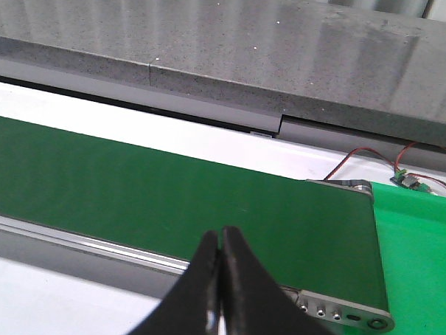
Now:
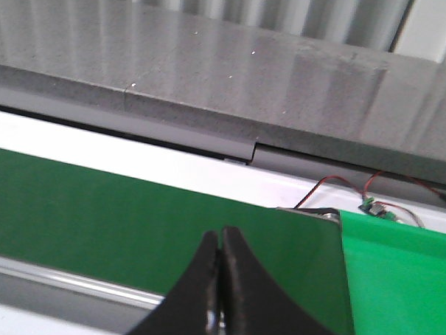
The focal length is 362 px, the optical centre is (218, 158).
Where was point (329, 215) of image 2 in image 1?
[360, 187]
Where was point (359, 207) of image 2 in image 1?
[390, 179]
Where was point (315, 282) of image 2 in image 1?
[348, 252]
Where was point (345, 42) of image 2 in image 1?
[375, 9]
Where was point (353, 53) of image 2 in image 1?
[383, 20]
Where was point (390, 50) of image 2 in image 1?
[423, 16]
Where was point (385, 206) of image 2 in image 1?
[419, 178]
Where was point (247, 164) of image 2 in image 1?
[273, 136]
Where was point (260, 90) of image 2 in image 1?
[286, 61]
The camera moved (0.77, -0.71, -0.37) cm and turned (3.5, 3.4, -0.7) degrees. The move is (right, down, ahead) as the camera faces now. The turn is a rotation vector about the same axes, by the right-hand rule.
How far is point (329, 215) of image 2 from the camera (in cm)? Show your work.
Same point in image 1: (360, 187)
Lens distortion: small
Without the rotation = (360, 187) rotated by (-3.5, -3.4, 0.7) degrees = (336, 210)
Parallax in x = 336 - 329 = 7 px, too small to triangulate
Depth ≈ 43.7 cm
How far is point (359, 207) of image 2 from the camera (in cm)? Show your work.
Same point in image 1: (390, 179)
Lens distortion: small
Without the rotation = (390, 179) rotated by (-3.5, -3.4, 0.7) degrees = (365, 202)
Parallax in x = 365 - 359 = 6 px, too small to triangulate
Depth ≈ 57.2 cm
